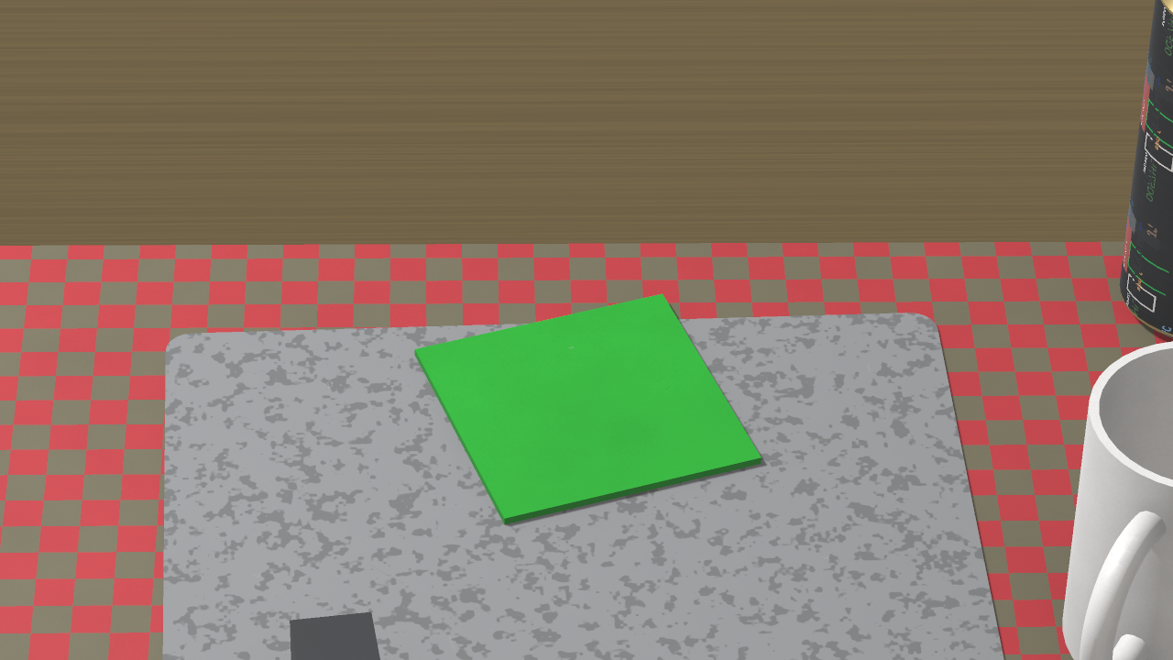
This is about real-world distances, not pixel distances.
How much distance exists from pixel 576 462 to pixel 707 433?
0.045m

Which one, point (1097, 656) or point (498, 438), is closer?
point (1097, 656)

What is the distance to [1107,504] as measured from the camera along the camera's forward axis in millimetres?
1314

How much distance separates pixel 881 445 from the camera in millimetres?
1438

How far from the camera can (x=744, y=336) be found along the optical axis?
147.8 centimetres

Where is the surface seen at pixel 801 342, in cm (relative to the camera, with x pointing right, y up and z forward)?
(7.2, -0.4, 147.7)

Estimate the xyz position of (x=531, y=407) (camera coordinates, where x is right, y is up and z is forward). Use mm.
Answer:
(-18, -25, 1444)

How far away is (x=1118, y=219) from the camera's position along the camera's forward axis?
197.9 cm

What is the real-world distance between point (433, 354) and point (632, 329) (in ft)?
0.223

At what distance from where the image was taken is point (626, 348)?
1.468m

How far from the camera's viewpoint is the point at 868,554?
1.397m

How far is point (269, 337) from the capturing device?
4.834 ft

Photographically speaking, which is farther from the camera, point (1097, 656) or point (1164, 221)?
point (1164, 221)

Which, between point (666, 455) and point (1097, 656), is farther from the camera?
point (666, 455)

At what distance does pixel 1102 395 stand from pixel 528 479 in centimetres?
19.9

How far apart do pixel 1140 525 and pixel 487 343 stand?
0.269m

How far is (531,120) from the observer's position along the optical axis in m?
1.933
